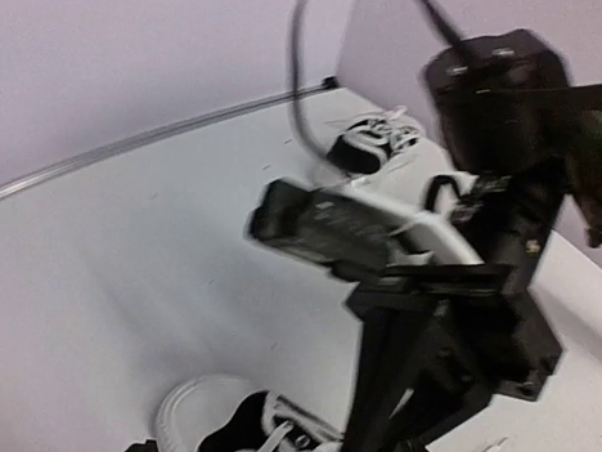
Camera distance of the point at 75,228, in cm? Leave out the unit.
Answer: 42.2
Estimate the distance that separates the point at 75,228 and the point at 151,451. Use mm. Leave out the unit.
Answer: 396
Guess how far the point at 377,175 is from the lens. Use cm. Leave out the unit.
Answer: 53.7
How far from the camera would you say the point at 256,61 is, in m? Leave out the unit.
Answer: 0.681
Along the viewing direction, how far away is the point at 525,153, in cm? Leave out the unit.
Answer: 18.9
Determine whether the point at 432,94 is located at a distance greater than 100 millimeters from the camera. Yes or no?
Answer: Yes.
